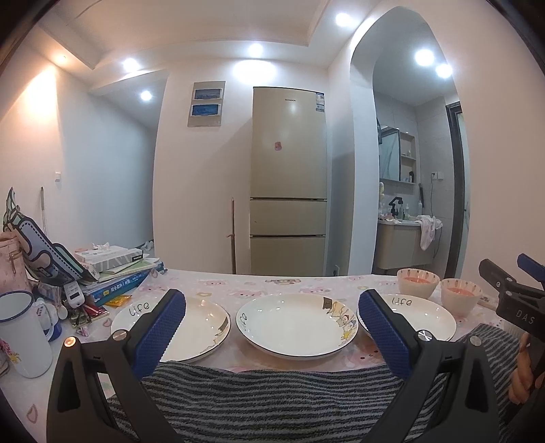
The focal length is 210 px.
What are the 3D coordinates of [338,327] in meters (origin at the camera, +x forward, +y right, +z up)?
(0.324, 0.115, -0.170)

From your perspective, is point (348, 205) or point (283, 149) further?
point (348, 205)

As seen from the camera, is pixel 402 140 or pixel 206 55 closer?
pixel 206 55

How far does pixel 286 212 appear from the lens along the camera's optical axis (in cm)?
138.3

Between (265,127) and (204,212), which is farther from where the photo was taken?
(204,212)

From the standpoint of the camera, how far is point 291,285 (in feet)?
1.817

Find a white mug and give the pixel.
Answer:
[20, 333]

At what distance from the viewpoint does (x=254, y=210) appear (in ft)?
4.462

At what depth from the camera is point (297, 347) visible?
0.280m

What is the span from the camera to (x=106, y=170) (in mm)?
2193

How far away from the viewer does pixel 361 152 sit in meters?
1.458

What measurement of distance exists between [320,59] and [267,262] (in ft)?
6.779

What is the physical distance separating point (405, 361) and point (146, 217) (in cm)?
426.6

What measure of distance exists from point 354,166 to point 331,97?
2.960 ft

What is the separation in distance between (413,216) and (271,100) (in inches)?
76.90

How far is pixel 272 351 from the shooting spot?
23.6 centimetres

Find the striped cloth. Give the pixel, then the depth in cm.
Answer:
(273, 401), 13.8 cm

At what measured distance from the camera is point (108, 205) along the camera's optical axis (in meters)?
2.326

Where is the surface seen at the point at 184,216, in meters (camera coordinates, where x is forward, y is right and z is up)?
(1.784, -0.800, 0.121)

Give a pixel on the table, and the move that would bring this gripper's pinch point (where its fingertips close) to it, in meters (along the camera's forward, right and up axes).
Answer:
[211,283], offset (0.406, -0.165, -0.110)
